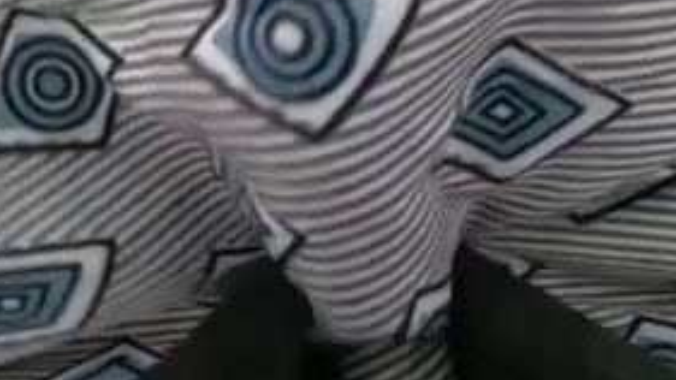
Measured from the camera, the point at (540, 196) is 10.4 centimetres away.
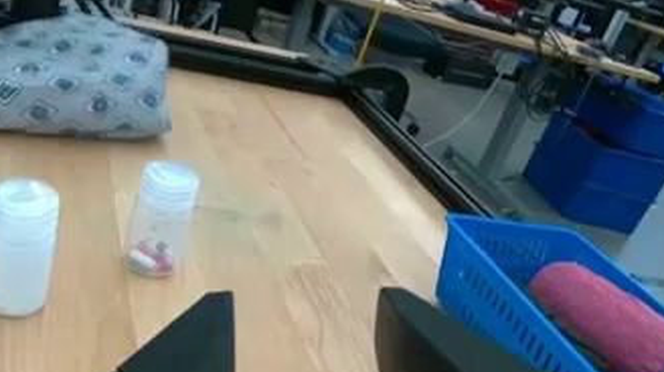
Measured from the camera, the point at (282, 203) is 51.0 centimetres away.
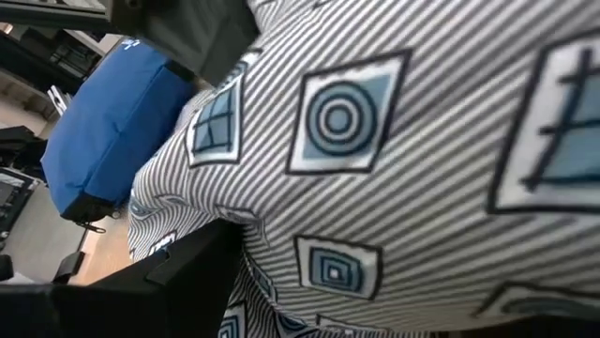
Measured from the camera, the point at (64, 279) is 36.4 centimetres away.
